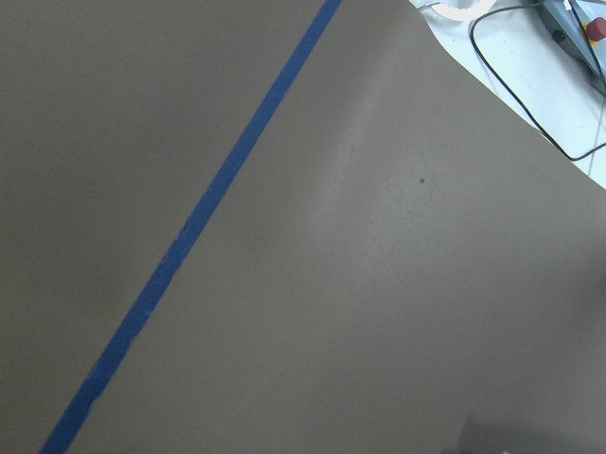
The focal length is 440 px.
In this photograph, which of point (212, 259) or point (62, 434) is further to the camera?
point (212, 259)

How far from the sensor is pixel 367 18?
328 mm

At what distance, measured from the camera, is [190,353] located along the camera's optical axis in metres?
0.229

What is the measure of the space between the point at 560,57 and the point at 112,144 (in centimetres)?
62.0

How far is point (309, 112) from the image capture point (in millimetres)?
290

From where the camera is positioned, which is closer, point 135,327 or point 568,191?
point 135,327

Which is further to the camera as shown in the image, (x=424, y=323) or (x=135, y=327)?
(x=424, y=323)

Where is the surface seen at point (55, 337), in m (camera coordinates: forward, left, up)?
(0.205, 0.116, -0.050)

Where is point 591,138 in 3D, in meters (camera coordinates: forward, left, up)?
(0.600, -0.394, 0.125)

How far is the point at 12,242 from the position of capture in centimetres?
20.5

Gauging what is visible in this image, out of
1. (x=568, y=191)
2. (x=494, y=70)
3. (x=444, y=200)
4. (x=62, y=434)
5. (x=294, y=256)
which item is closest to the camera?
(x=62, y=434)

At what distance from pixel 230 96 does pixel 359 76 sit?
0.328ft

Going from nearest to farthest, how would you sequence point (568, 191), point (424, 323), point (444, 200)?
point (424, 323)
point (444, 200)
point (568, 191)

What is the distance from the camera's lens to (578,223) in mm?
387

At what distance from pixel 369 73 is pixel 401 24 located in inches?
2.28

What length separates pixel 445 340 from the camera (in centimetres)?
30.1

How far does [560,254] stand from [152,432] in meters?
0.336

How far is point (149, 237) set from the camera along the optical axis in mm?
232

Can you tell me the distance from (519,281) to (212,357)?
0.798 feet

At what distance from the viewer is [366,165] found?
11.87 inches

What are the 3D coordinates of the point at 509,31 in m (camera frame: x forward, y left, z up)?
(0.569, -0.267, 0.257)

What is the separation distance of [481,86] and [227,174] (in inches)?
9.40

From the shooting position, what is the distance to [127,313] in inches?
8.66
